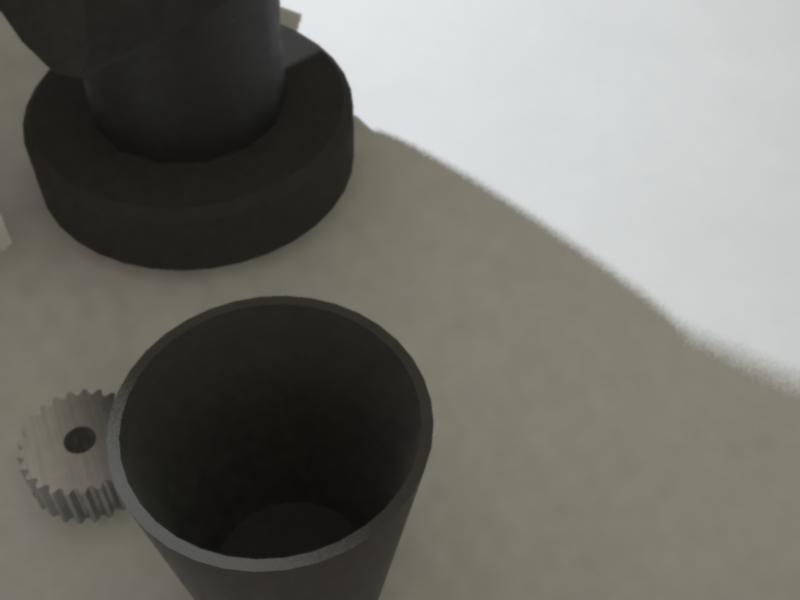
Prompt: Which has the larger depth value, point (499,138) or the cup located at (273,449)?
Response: point (499,138)

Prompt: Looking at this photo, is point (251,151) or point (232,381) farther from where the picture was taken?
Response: point (251,151)

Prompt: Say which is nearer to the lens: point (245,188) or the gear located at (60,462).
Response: the gear located at (60,462)

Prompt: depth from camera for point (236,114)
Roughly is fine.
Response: 39 centimetres

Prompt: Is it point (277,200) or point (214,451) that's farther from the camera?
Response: point (277,200)

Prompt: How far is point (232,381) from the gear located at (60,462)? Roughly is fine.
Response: 8 centimetres

